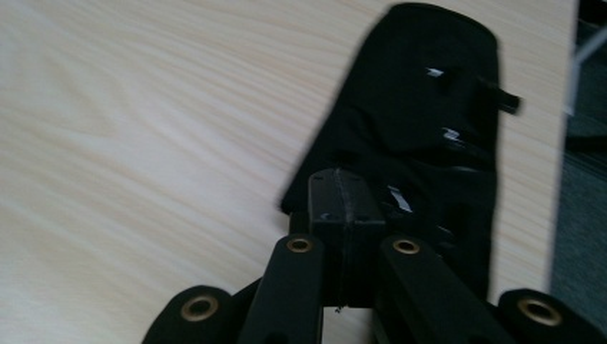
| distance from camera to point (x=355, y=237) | 8 centimetres |
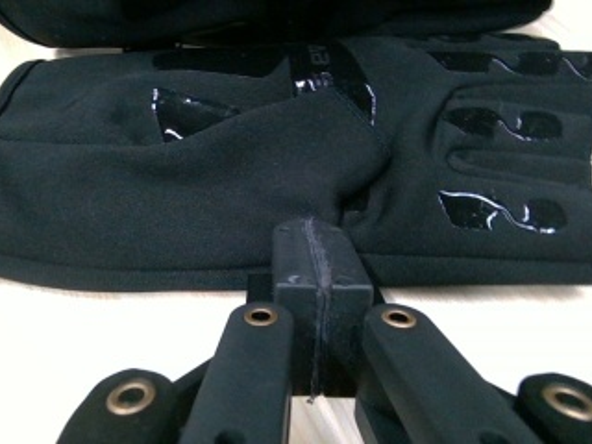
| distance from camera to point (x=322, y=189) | 12 centimetres |
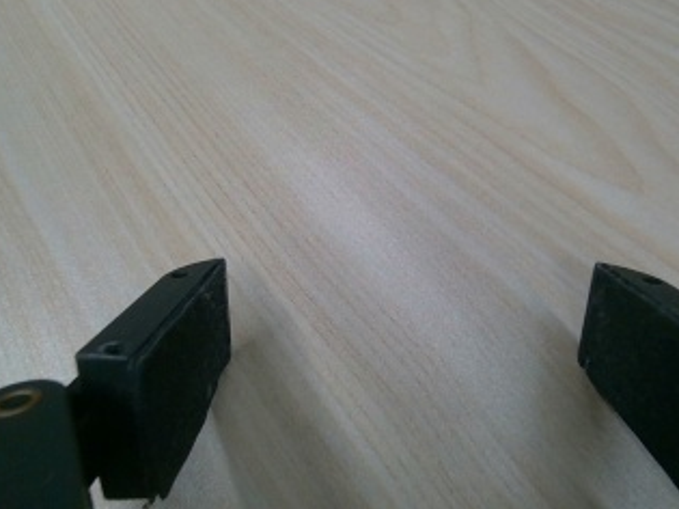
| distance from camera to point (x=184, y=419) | 7 centimetres |
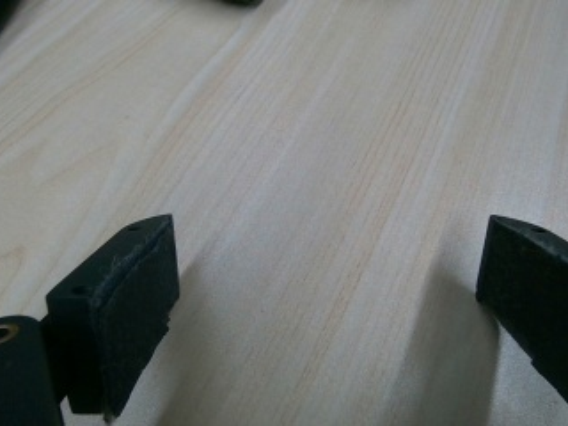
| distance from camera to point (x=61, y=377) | 6 centimetres |
